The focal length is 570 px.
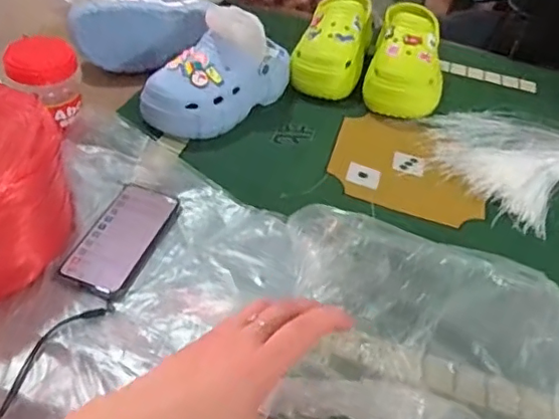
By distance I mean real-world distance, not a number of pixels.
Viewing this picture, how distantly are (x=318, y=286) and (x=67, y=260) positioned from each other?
0.28 meters

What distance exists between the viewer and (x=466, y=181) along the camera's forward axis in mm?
805

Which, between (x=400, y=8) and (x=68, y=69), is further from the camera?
(x=400, y=8)

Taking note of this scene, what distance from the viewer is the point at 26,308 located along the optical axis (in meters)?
0.56

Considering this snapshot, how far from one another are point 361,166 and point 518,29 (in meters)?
0.61

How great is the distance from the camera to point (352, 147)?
83.8cm

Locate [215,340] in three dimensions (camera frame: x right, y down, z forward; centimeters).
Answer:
(-4.3, 8.7, 37.9)

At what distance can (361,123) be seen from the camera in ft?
2.92

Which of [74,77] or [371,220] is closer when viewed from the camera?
[371,220]

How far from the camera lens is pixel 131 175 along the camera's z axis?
2.339 feet

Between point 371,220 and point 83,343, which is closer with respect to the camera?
point 83,343

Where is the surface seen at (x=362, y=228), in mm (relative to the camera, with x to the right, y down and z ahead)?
(88, 20, 620)

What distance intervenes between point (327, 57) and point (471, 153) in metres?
0.27

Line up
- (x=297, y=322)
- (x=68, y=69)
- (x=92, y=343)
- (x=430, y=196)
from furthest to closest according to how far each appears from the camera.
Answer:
(x=430, y=196), (x=68, y=69), (x=92, y=343), (x=297, y=322)

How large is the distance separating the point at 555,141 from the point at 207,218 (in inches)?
21.99

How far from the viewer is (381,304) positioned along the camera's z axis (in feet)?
1.90

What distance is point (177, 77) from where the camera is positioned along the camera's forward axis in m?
0.79

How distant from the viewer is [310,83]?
3.038ft

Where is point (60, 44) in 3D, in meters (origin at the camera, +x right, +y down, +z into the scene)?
(-0.273, -0.206, 0.686)

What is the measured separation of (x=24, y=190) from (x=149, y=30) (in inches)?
17.92

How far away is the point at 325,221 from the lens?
61.7cm

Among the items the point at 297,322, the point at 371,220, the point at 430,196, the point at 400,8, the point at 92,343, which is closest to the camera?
the point at 297,322

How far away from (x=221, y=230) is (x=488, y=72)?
0.67m
